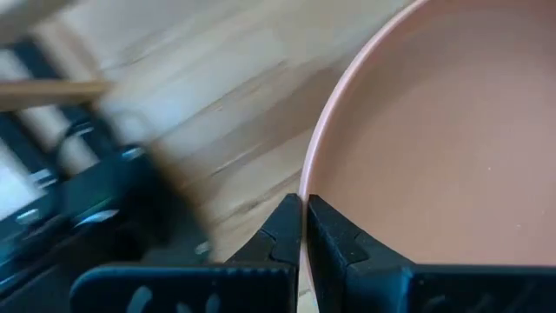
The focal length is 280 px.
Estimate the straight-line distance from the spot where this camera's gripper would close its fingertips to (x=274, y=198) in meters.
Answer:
0.184

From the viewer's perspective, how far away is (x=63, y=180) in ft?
0.824

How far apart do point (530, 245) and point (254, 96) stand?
0.727ft

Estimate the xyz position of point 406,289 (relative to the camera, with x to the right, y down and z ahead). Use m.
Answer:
(0.018, 0.018, 0.040)

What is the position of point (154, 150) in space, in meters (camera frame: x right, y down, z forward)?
(-0.120, -0.008, 0.267)

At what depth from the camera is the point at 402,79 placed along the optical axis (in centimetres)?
12.3

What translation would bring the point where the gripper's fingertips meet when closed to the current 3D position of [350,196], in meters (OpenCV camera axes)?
(0.021, -0.002, 0.015)

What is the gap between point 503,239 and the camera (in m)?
0.142

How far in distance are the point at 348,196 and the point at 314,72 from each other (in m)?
0.175

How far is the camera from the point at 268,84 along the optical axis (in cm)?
26.6

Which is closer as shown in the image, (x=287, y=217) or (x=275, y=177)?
(x=287, y=217)

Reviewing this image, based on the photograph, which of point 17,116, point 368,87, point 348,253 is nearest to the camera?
point 348,253

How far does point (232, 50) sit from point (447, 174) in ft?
0.665

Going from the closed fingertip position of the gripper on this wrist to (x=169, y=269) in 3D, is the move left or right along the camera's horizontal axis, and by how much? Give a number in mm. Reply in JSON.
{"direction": "left", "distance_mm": 24}

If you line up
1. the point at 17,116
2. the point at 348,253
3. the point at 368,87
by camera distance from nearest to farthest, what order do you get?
1. the point at 348,253
2. the point at 368,87
3. the point at 17,116

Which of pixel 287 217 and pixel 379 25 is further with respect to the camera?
pixel 379 25

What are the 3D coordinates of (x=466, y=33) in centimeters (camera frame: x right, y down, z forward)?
(8.4, -5.6, 12.5)

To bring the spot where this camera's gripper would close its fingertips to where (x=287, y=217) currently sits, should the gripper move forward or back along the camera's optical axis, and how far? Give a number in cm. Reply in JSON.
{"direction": "back", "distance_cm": 2.7}

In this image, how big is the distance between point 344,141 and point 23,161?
0.931 ft

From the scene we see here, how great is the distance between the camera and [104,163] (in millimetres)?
242

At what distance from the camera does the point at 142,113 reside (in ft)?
0.848

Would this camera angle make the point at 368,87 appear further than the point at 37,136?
No

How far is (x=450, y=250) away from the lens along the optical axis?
5.47 inches

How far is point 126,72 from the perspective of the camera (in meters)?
0.249

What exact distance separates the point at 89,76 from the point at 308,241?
25.4 cm

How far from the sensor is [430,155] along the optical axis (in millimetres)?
132

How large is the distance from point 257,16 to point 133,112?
0.143 metres
